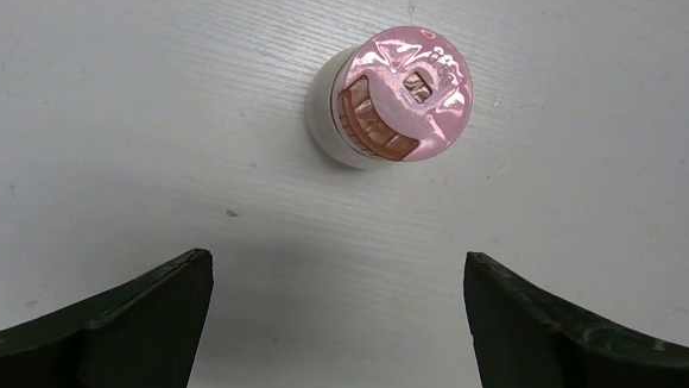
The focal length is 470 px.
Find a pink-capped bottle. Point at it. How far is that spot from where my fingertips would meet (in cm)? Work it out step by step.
Where the fingertips would meet: at (335, 261), depth ≈ 14.9 cm
Pink-capped bottle: at (397, 98), depth ≈ 16.0 cm
Forward = object depth − fingertip depth = 16.0 − 14.9 = 1.1 cm
Right of the fingertips ≈ 2.1 cm
Down from the fingertips ≈ -5.5 cm
Straight-line distance = √(forward² + right² + down²) = √(1.1² + 2.1² + (-5.5)²) = 6.0 cm
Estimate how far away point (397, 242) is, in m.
0.280
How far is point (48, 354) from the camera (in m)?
0.071
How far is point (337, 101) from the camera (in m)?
0.170
